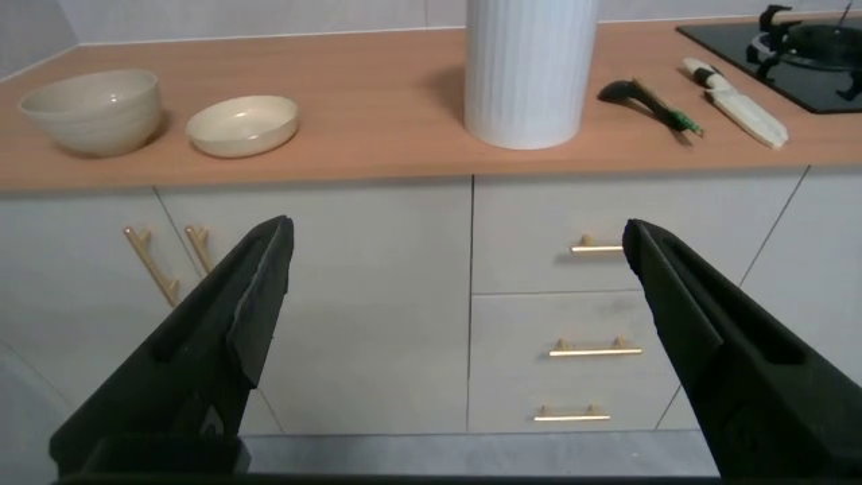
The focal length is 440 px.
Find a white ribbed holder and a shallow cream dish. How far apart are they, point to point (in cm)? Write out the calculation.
White ribbed holder: pixel (529, 68), depth ≈ 43.3 cm
Shallow cream dish: pixel (243, 124), depth ≈ 56.2 cm
Difference in the image plane ≈ 34.0 cm
Depth difference = 56.2 - 43.3 = 12.9 cm
Total distance = sqrt(difference in the image plane^2 + depth difference^2) = sqrt(34.0^2 + 12.9^2) = 36.4 cm
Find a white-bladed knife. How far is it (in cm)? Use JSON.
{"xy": [734, 103], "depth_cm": 54.9}
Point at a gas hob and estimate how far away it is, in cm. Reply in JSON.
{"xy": [789, 49], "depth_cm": 68.3}
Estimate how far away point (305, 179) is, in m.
0.486
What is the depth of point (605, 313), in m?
0.662
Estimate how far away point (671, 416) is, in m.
0.899
